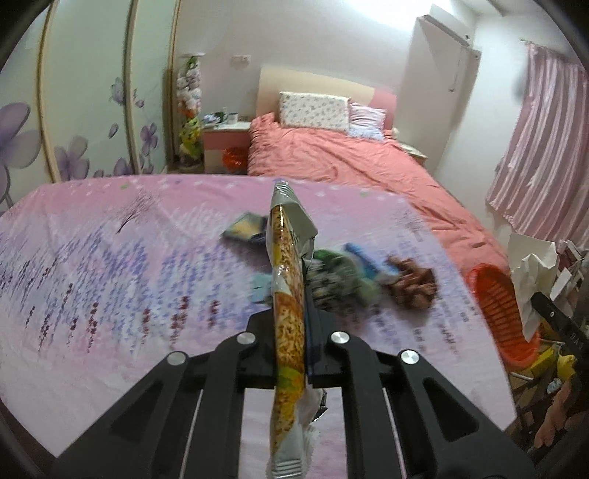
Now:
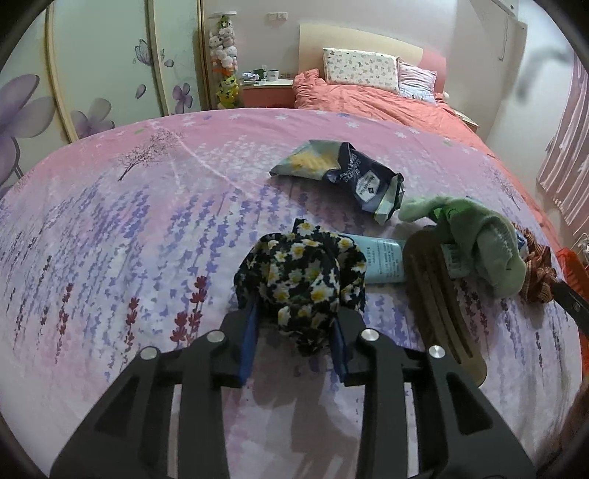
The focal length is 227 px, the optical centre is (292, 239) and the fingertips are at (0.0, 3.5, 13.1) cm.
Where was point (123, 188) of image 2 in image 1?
[123, 239]
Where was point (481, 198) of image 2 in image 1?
[376, 239]
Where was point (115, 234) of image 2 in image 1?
[126, 271]
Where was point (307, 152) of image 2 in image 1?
[243, 222]
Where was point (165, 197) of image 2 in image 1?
[156, 249]
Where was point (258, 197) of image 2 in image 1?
[214, 251]
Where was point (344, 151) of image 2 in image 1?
[264, 222]
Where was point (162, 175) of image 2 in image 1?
[151, 232]
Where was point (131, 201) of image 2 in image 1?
[133, 250]
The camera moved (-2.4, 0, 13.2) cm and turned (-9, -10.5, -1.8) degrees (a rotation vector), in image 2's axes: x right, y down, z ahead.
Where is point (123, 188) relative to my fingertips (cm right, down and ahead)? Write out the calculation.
Same point in image 1: (123, 239)
Lens distortion: too large to triangulate
Depth by eye ~ 19.7 cm
Right of the camera ~ -19.0 cm
Down from the camera ~ -5.8 cm
Offset = (right, down, depth) - fingertips = (-19.0, -5.8, 19.7) - (0.0, 3.5, 13.1) = (-19.0, -9.3, 6.6) cm
Between the fingers? no
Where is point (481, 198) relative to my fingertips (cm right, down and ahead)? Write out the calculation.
Same point in image 1: (376, 239)
Lens distortion: too large to triangulate
Depth by eye ~ 21.0 cm
Right of the camera ~ 24.0 cm
Down from the camera ~ -5.3 cm
Offset = (right, down, depth) - fingertips = (24.0, -5.3, 21.0) - (0.0, 3.5, 13.1) = (24.0, -8.8, 7.9) cm
Between the fingers? no
